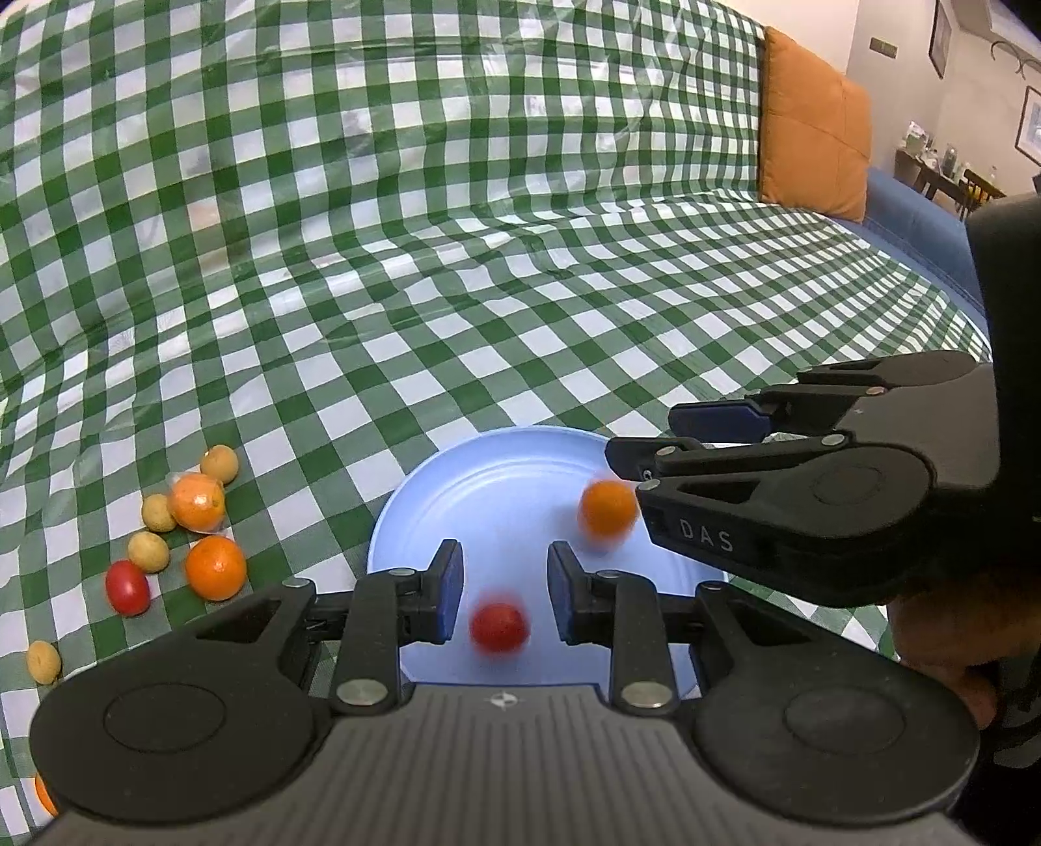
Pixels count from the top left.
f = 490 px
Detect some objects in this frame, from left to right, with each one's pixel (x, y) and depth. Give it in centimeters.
- red tomato: [127, 591]; 20.8 cm
- small brown longan fruit: [148, 551]; 23.1 cm
- small brown longan fruit: [157, 516]; 25.2 cm
- orange fruit: [196, 502]; 25.4 cm
- orange fruit: [215, 567]; 22.8 cm
- small brown longan fruit: [220, 463]; 28.5 cm
- red tomato: [497, 627]; 22.6 cm
- blue plate: [506, 494]; 30.7 cm
- orange fruit: [608, 509]; 26.6 cm
- orange cushion: [814, 155]; 80.5 cm

